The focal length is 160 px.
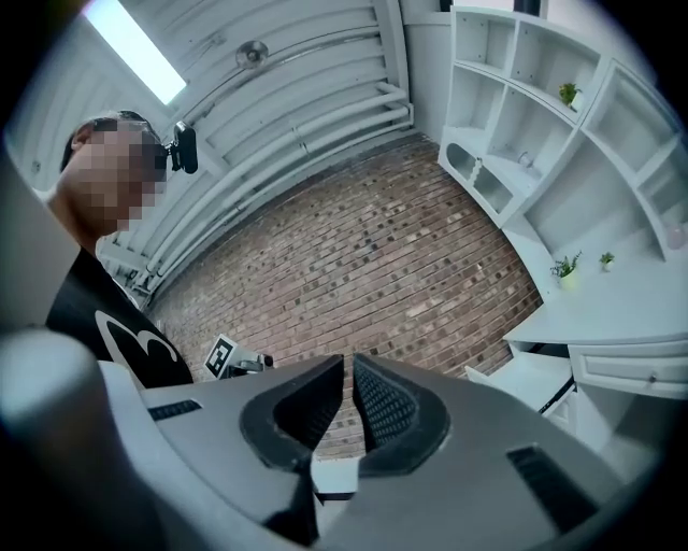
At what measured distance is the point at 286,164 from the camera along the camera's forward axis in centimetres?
115.1

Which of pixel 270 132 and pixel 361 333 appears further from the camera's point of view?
pixel 270 132

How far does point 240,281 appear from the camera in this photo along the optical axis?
121.2cm

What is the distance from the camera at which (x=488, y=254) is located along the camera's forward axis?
32.49 inches

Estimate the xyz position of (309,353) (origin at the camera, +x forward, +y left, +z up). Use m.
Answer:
(0.922, 0.223, -0.485)

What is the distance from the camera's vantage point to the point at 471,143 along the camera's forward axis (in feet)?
1.999

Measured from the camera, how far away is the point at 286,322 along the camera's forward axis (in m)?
1.016

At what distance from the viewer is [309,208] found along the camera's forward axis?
4.130 ft

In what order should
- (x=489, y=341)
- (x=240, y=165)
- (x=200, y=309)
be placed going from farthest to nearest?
(x=200, y=309)
(x=240, y=165)
(x=489, y=341)

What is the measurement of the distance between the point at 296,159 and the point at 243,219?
0.789 metres

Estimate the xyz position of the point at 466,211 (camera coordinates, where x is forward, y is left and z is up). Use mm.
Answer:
(939, -833, 432)

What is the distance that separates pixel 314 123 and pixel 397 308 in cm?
142.6

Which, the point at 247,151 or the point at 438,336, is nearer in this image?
the point at 438,336

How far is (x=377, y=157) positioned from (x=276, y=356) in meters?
1.783

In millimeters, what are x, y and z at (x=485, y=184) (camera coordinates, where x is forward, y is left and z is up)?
(695, -803, 513)

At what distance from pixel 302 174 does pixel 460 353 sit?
1827 millimetres

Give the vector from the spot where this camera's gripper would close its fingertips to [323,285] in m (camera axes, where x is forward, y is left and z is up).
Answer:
(0.923, 0.137, -0.023)

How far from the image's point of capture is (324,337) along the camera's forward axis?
0.932 metres

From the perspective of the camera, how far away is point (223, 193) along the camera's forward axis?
117.0 centimetres

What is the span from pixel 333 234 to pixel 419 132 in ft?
4.796

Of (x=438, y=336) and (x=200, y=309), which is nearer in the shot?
(x=438, y=336)

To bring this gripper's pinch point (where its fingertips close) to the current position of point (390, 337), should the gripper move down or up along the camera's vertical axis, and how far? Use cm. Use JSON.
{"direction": "down", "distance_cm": 29.6}

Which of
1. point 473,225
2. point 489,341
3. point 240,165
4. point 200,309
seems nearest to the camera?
point 489,341

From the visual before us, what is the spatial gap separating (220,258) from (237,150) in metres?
1.003

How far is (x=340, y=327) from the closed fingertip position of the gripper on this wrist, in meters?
0.863

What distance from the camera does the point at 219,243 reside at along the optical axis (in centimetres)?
143.7

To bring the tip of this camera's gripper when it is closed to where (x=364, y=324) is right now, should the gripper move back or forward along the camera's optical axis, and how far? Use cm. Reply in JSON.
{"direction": "forward", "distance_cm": 79.4}
